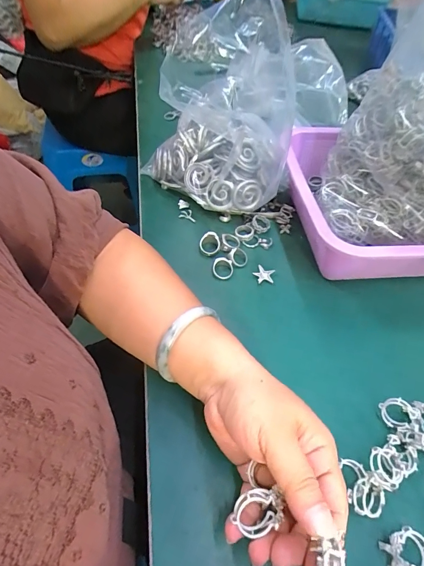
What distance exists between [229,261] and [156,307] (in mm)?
130

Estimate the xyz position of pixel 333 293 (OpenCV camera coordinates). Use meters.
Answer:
(0.137, 0.012, 0.376)

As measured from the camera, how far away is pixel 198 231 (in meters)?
0.409

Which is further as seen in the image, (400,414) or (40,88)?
(40,88)

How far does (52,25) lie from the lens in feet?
2.016

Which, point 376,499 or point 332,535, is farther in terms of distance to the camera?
point 376,499

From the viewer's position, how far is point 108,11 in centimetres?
57.6

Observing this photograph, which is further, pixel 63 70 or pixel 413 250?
pixel 63 70

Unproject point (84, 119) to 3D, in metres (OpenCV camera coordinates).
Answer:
(-0.312, -0.399, 0.815)

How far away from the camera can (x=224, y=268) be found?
376 millimetres

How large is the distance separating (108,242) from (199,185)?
158mm

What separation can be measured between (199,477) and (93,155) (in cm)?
89.5

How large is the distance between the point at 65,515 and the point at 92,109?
2.707 feet

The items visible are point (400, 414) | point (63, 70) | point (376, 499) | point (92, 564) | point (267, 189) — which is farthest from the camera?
point (63, 70)

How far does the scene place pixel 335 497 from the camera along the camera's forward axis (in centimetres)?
19.6

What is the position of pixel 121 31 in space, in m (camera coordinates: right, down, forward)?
(-0.191, -0.531, 0.706)

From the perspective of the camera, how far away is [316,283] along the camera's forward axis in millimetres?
382

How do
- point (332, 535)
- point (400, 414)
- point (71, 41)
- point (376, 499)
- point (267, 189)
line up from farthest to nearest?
point (71, 41)
point (267, 189)
point (400, 414)
point (376, 499)
point (332, 535)

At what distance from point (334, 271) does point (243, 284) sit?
98 millimetres

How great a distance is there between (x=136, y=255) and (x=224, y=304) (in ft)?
0.370

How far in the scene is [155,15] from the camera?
0.789m

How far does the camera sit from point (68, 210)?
0.259m

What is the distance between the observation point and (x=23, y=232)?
0.754 ft
